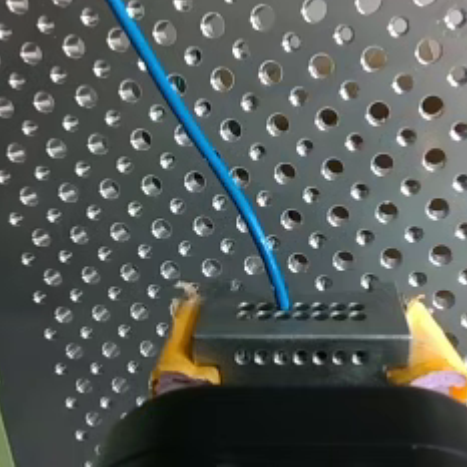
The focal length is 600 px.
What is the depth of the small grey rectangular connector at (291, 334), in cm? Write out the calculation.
True span ≈ 4.2 cm
Endpoints: (195, 334), (409, 334)
Span in pixels = 409 - 195 = 214 px
Depth = focal length * true span / span in pixels = 600 * 4.2 / 214 = 11.8 cm
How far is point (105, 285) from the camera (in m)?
0.284
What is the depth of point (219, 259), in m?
0.268
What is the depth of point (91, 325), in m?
0.294
